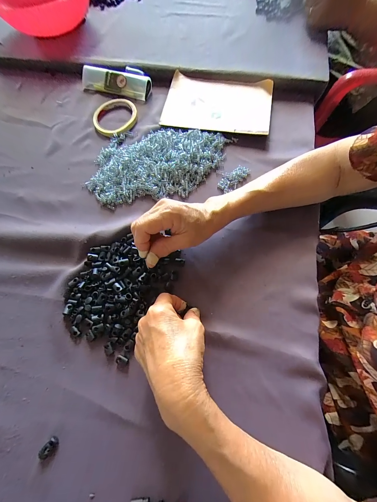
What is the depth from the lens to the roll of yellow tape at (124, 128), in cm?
41.0
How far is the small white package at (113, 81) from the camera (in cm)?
43.9
